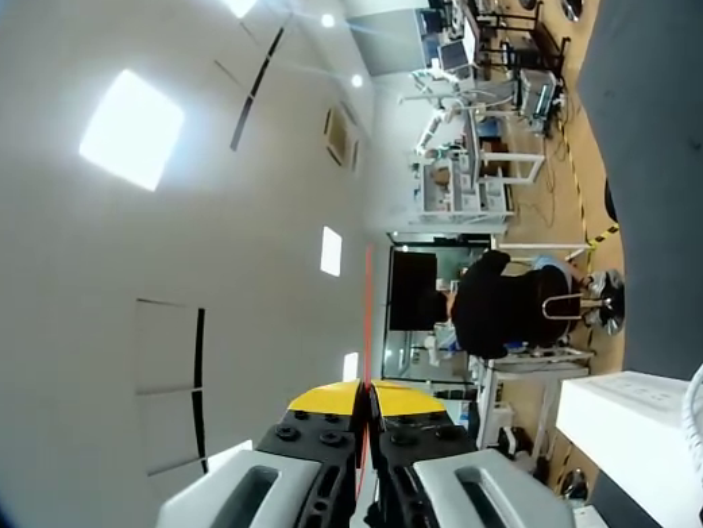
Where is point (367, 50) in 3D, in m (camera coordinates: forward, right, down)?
(4.755, 0.273, -4.475)

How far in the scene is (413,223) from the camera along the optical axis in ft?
16.021

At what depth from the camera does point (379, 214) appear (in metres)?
5.073

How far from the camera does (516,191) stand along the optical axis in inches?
141.24

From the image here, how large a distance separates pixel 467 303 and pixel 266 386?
6.956 feet

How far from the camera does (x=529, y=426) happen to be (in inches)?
90.10

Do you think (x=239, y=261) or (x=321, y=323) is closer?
(x=239, y=261)

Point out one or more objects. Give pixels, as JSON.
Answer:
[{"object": "white coiled cable", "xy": [694, 405]}, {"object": "white box", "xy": [657, 430]}]

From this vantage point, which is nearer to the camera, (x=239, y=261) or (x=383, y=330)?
(x=239, y=261)

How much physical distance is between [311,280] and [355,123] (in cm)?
298.8

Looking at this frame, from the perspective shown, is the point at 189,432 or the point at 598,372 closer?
the point at 598,372

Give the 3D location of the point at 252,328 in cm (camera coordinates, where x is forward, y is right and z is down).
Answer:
(238.3, -87.8, 57.4)

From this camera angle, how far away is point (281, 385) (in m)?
2.758

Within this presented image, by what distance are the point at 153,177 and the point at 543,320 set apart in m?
2.259

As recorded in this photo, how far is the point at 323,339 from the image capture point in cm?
374.1

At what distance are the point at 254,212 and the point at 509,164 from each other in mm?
3791

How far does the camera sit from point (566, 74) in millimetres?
1323

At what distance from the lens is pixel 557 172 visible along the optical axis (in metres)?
1.923
